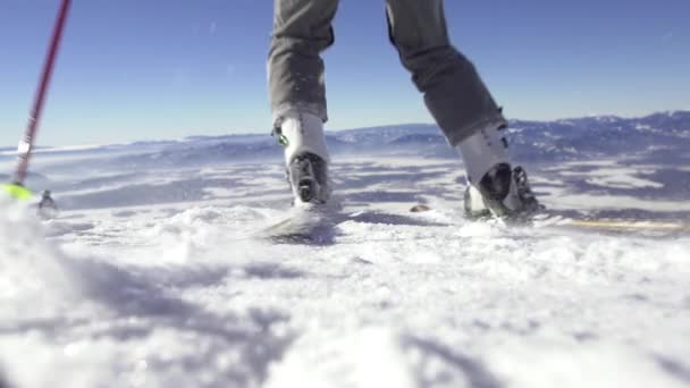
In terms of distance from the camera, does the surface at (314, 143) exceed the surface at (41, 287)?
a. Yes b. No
a
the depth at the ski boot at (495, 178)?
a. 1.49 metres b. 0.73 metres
a
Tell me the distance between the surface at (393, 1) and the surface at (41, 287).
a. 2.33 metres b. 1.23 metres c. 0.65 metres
b
